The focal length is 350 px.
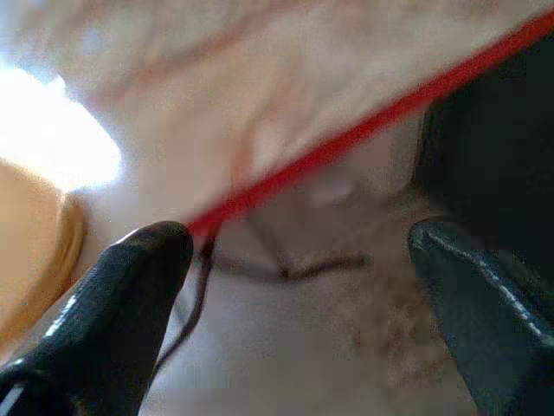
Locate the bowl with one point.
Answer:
(35,252)

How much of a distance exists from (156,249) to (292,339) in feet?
2.721

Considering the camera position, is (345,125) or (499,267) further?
(345,125)

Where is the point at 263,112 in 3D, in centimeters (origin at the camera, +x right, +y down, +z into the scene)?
(-0.8, -5.6, 20.7)

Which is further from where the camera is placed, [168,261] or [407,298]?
[407,298]

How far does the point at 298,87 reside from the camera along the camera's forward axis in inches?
8.48

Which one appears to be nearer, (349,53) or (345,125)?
(345,125)

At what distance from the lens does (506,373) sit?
6.4cm

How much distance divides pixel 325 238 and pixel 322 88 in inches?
30.37

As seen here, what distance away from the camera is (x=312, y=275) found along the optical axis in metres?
0.905

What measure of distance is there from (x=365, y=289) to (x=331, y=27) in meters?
0.728

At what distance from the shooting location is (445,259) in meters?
0.082

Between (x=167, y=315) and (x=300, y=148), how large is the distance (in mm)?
119

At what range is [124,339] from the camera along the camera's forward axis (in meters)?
0.064

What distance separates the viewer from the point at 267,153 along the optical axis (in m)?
0.185

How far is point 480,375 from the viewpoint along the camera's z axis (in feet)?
0.234

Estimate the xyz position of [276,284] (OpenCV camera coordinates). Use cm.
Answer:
(0.0, 20.5, 90.5)

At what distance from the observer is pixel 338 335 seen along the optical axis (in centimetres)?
83.4
